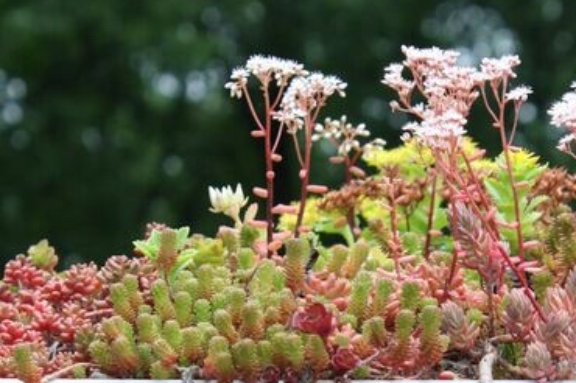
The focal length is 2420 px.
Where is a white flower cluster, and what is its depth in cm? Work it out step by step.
Position in the image: (446, 91)
Endpoints: (393, 105), (526, 86)
Size in the image = √((526 - 393)² + (105 - 86)²) = 134 px
Actual size ≈ 5.2 cm
Depth = focal length · actual size / size in the image = 2420 · 5.2 / 134 = 93.9 cm
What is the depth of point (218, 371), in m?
0.86
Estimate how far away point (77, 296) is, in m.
1.04
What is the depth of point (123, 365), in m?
0.90
